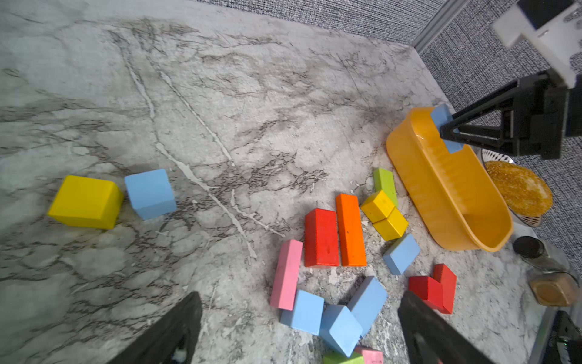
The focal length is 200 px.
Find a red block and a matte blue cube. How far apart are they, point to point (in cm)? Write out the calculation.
Red block: pixel (322, 249), depth ≈ 21.5 cm
Matte blue cube: pixel (150, 192), depth ≈ 16.9 cm
Gap across the image ≈ 15.9 cm
Depth gap = 21.5 − 16.9 = 4.6 cm
Total distance = √(gap across the image² + depth gap²) = √(15.9² + 4.6²) = 16.6 cm
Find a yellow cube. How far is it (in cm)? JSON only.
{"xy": [85, 205], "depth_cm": 14.9}
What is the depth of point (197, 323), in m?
0.10
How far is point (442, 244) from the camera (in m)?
0.33
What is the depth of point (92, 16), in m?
0.23
